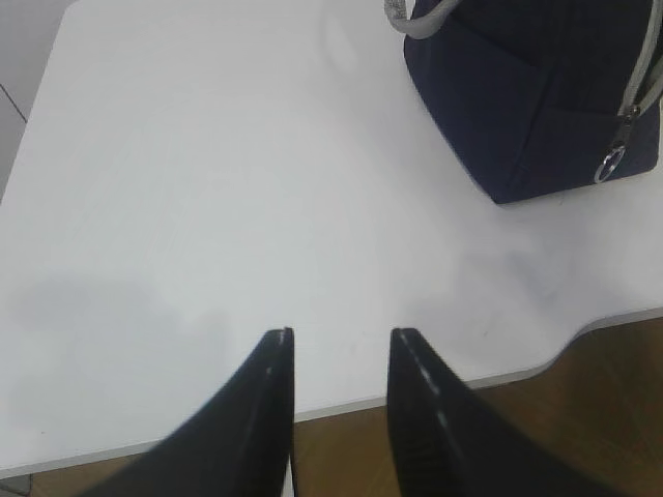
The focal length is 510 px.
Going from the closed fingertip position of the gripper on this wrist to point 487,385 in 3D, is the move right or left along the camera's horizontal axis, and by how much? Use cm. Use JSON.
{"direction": "right", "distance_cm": 9.6}

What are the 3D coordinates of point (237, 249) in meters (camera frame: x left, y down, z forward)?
(0.073, 0.013, 0.395)

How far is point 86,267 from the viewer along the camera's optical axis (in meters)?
0.392

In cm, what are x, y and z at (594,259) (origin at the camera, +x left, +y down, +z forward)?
(-18.9, 2.0, 36.9)

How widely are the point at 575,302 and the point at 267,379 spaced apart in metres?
0.313

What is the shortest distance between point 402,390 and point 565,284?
0.298 metres

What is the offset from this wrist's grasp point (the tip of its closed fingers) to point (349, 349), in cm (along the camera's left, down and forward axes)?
(-1.0, 4.6, 21.5)

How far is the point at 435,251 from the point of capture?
0.382 m

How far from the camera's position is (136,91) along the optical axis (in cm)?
53.9

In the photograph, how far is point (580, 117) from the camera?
326mm

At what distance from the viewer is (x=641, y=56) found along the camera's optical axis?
29.5cm

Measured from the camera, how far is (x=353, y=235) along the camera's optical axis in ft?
1.300

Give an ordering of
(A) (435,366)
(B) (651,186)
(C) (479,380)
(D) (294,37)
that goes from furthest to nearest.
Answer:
(D) (294,37) → (B) (651,186) → (C) (479,380) → (A) (435,366)

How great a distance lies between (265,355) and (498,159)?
312 millimetres

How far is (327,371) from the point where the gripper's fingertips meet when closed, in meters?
0.214

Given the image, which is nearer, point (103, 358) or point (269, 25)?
point (103, 358)

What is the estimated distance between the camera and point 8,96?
2.080 feet

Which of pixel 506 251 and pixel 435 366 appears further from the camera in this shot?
pixel 506 251

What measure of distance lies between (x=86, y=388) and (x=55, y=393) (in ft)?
0.064

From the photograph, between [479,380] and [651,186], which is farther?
[651,186]

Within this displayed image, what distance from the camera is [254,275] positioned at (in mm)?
378

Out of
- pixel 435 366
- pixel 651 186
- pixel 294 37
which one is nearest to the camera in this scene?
pixel 435 366

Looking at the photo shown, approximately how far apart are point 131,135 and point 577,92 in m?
0.388

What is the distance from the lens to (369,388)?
318 mm

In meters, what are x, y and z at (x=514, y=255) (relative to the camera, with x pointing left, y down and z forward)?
(-0.134, 0.017, 0.376)

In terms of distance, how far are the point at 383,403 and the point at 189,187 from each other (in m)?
0.247

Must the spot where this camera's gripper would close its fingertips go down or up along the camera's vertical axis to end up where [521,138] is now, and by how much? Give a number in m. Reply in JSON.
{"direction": "up", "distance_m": 0.095}
